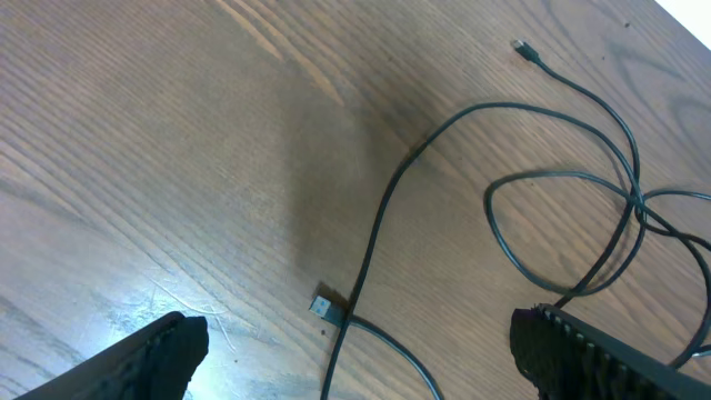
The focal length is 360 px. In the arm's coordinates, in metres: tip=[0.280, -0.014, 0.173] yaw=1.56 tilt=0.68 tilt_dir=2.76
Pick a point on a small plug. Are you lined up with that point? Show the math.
Small plug: at (522, 48)
Going straight down, the gripper lands at: (288, 284)
Error right in the image ≈ 0.220 m
Error up in the image ≈ 0.226 m
Image right, in the arm's axes = (cos(yaw), sin(yaw)) = (cos(1.56), sin(1.56)) = (0.011, 1.000)
Image up, in the arm's axes = (-sin(yaw), cos(yaw)) = (-1.000, 0.011)
Move = error right * image right + error up * image up = 0.220 * (0.011, 1.000) + 0.226 * (-1.000, 0.011) = (-0.224, 0.222) m
Goal = tip + move = (0.280, -0.014) + (-0.224, 0.222) = (0.056, 0.208) m
Length of the move = sqrt((-0.224)^2 + 0.222^2) = 0.315 m
Lined up (within 0.02 m)? 0.315 >= 0.02, so no
